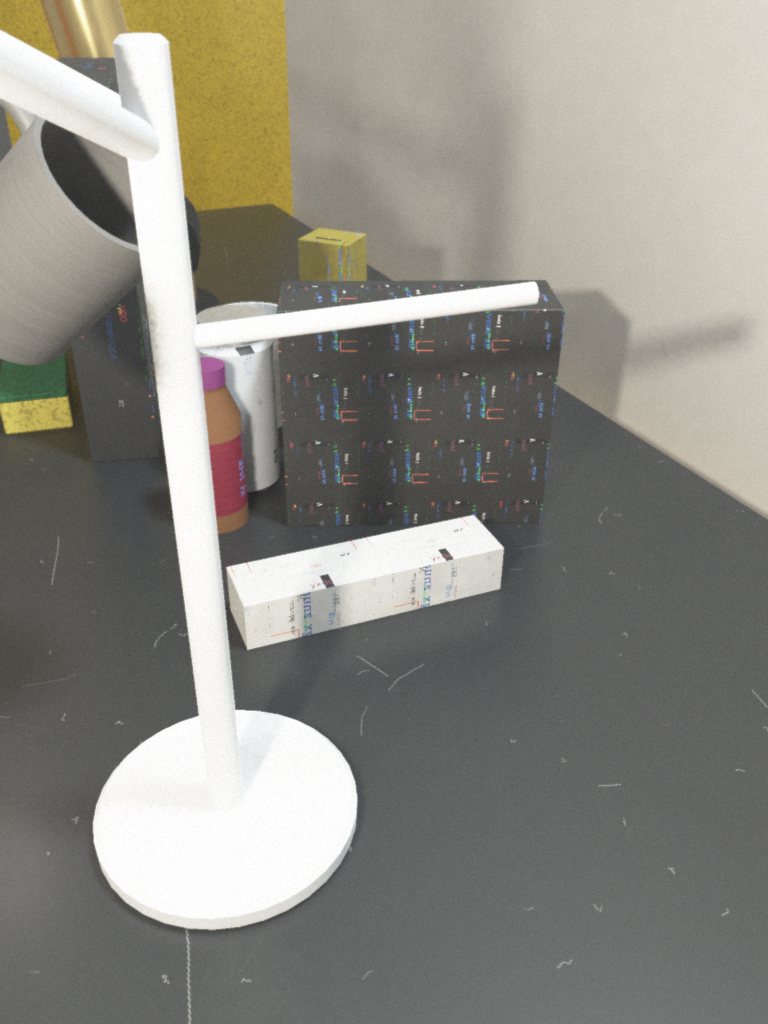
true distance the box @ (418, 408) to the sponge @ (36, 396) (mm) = 373
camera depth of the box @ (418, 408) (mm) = 660
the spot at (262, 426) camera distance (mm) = 718
